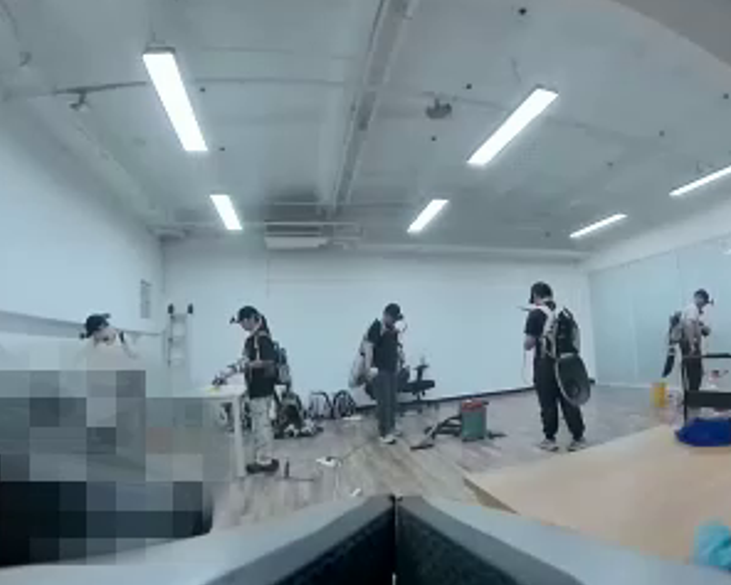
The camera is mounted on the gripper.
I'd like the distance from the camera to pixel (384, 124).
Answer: I'd say 4058 millimetres.
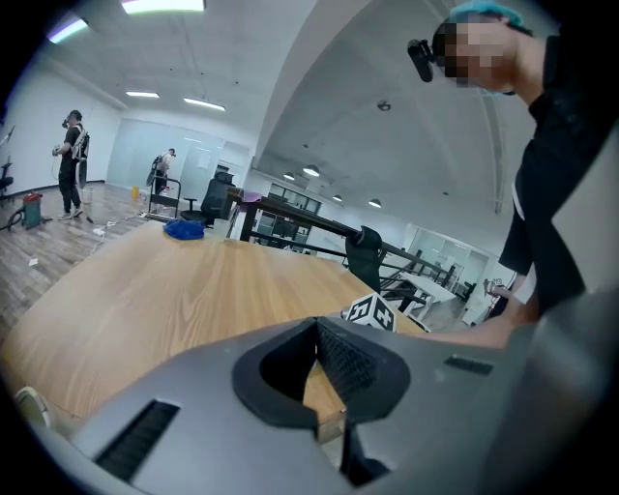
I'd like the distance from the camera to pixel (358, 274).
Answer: I'd say 1004 millimetres.
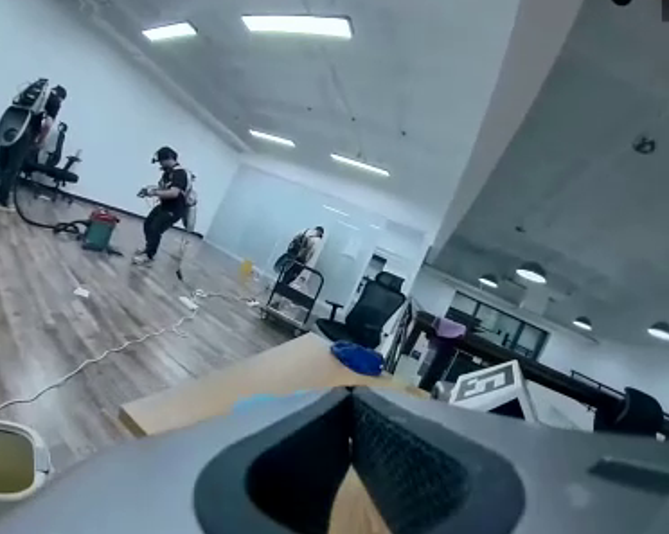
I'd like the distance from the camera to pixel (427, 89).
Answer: I'd say 3151 millimetres.
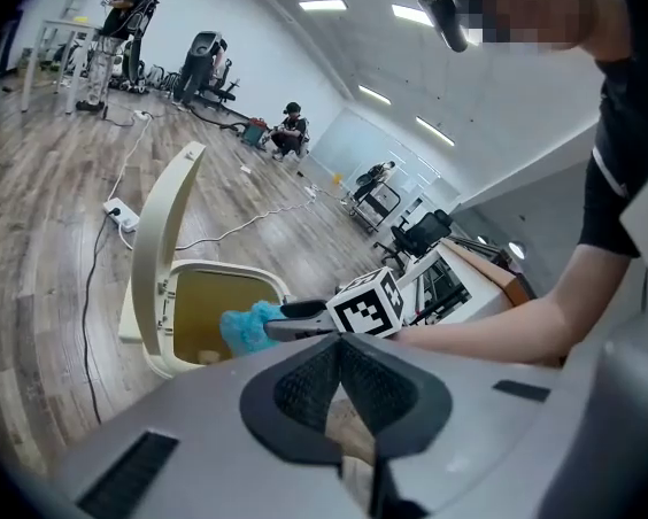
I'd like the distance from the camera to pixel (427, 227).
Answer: I'd say 2391 millimetres.
